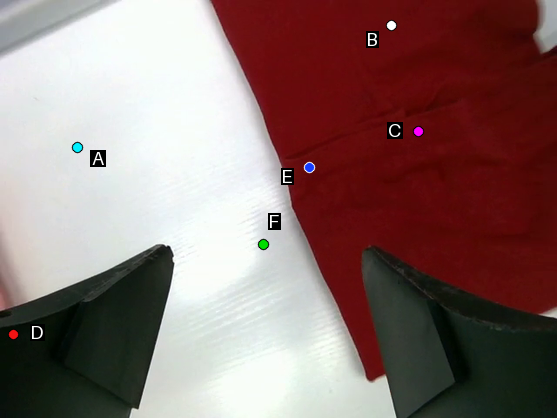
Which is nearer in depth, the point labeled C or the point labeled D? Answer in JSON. {"answer": "point labeled D"}
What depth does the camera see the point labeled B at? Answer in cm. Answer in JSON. {"answer_cm": 27.4}
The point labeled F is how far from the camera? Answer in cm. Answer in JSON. {"answer_cm": 29.3}
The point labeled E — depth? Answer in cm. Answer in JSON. {"answer_cm": 28.0}
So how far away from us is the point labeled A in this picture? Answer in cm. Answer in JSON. {"answer_cm": 30.3}
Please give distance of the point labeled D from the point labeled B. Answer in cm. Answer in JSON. {"answer_cm": 30.8}
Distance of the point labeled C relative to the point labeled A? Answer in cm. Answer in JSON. {"answer_cm": 29.5}
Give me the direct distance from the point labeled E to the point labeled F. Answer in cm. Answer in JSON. {"answer_cm": 7.6}
